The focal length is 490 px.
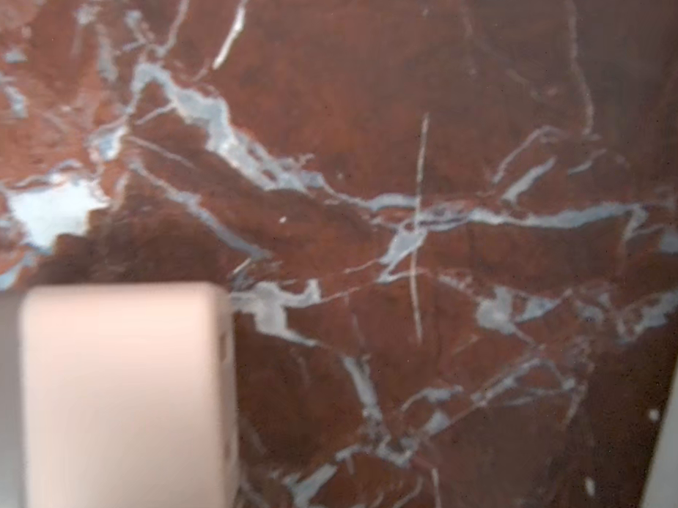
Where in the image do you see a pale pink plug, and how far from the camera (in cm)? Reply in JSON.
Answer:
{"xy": [116, 410], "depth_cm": 7.4}

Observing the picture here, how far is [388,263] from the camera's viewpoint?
0.352 feet

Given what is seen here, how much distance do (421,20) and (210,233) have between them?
62 mm

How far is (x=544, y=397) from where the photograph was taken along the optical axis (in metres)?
0.107

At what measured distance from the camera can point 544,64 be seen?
114 millimetres

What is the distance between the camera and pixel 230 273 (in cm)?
10.4

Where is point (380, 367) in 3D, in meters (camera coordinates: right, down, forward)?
(0.008, 0.023, 0.105)

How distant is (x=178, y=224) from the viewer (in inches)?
4.11

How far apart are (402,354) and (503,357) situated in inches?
0.82

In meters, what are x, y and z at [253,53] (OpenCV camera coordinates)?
(-0.019, -0.041, 0.109)

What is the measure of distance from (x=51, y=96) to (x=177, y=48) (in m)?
0.030

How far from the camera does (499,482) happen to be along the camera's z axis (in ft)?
0.344

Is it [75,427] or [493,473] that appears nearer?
[75,427]

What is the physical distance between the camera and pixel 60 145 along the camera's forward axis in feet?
0.341

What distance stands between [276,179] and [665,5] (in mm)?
87

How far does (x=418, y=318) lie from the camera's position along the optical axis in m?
0.107
